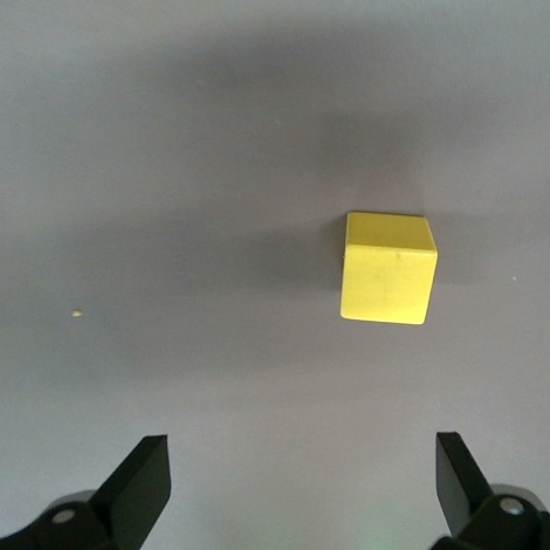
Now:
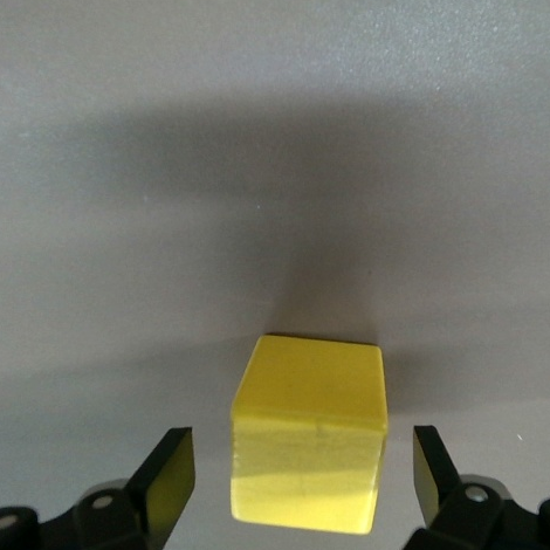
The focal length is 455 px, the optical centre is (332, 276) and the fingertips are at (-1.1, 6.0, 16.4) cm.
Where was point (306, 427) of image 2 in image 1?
[390, 255]
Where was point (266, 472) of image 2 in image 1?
[364, 285]
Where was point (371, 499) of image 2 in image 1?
[426, 301]
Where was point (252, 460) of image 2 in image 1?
[356, 278]
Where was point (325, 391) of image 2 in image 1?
[398, 238]
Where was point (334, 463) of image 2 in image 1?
[405, 279]
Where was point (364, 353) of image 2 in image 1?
[417, 221]
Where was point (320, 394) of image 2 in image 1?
[395, 240]
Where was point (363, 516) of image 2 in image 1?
[420, 312]
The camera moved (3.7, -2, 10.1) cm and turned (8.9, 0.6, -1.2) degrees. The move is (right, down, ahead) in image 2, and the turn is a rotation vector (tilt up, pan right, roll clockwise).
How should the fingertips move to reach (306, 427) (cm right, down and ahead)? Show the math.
In image 1: (390, 255)
Lens distortion: small
With the camera's turn undone = (390, 255) rotated by (-8.9, -0.6, 1.2) degrees = (385, 327)
Disparity in y = 327 − 427 = -100 px
Pixels from centre = 327 − 276 = 51 px
Depth = (focal length × move down − pixels from centre × move ahead) / disparity = (455 × (-2) − 51 × 10.1) / (-100) = (-910 − 515.1) / (-100) = -1425.1 / (-100) = 14.3 cm
Right of the camera = (x − centre x) × depth / focal length = (306 − 332) × 14.3 / 455 = -0.8 cm
Down from the camera = (y − centre y) × depth / focal length = (427 − 276) × 14.3 / 455 = 4.7 cm
From the fingertips = (right, down, depth) − fingertips = (-0.8, 4.7, 14.3) − (-1.1, 6.0, 16.4) = (0.3, -1.3, -2.1) cm
Between the fingers? maybe
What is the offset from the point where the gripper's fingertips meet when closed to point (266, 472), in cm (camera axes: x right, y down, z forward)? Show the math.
In image 1: (364, 285)
Lens distortion: small
With the camera's turn undone = (364, 285) rotated by (-8.9, -0.6, 1.2) degrees = (359, 357)
Disparity in y = 357 − 472 = -115 px
Pixels from centre = 357 − 276 = 81 px
Depth = (focal length × move down − pixels from centre × move ahead) / disparity = (455 × (-2) − 81 × 10.1) / (-115) = (-910 − 818.1) / (-115) = -1728.1 / (-115) = 15.0 cm
Right of the camera = (x − centre x) × depth / focal length = (266 − 332) × 15.0 / 455 = -2.2 cm
Down from the camera = (y − centre y) × depth / focal length = (472 − 276) × 15.0 / 455 = 6.5 cm
From the fingertips = (right, down, depth) − fingertips = (-2.2, 6.5, 15.0) − (-1.1, 6.0, 16.4) = (-1.1, 0.5, -1.4) cm
Between the fingers? yes
